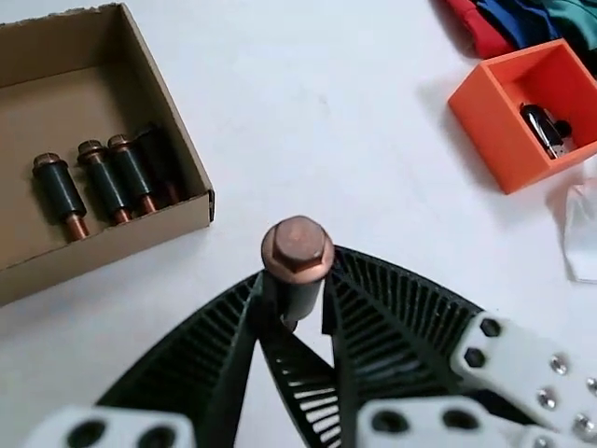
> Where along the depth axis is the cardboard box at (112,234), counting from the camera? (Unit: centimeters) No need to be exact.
25 centimeters.
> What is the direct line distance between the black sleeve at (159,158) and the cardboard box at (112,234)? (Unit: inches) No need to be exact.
3 inches.
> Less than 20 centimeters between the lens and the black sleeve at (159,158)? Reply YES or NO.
NO.
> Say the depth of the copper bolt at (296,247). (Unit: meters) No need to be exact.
0.12 meters.
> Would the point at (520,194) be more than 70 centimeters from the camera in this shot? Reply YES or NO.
NO.
